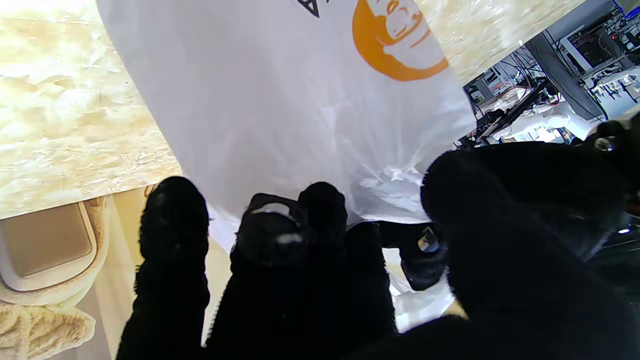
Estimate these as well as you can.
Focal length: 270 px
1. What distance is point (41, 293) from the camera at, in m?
0.33
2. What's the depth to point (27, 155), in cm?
28
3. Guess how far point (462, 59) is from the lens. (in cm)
62
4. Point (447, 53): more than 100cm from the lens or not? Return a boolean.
False
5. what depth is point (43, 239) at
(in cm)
37
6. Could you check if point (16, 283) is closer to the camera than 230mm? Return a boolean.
False
